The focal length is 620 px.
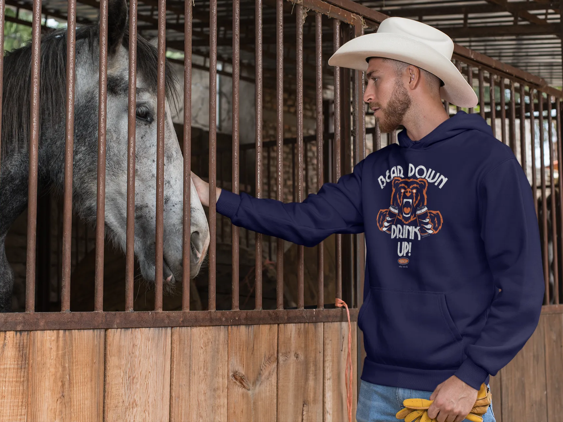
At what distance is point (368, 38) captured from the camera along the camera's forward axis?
1.86 m

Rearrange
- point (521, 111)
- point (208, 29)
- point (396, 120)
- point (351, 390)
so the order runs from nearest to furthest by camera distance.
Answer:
point (396, 120) < point (351, 390) < point (521, 111) < point (208, 29)

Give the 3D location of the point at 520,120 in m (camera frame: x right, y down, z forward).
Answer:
(1.41, -0.53, 3.66)

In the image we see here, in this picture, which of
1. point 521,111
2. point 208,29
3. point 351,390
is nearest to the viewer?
point 351,390

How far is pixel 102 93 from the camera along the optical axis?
1.79 meters

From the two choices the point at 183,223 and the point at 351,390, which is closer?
the point at 183,223

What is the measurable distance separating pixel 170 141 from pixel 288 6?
3.72m

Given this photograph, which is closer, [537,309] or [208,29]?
[537,309]

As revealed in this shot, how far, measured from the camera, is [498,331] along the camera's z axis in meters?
1.55

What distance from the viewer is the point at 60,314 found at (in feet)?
5.28

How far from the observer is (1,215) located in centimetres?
214

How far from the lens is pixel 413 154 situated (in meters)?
1.82

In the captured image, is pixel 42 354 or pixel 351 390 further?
pixel 351 390

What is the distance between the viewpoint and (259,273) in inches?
83.0

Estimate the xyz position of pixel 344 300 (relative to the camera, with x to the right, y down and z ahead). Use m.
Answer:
(0.28, 0.40, 2.79)

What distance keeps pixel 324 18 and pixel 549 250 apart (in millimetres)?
3246

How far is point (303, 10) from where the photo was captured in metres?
2.39

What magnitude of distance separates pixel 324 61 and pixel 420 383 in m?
6.51

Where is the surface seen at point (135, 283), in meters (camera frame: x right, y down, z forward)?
(-1.08, 0.53, 4.59)

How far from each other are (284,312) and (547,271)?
6.33 feet

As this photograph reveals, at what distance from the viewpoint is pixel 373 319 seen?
1795mm

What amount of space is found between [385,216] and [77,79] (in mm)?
1147

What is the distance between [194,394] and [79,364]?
410 mm
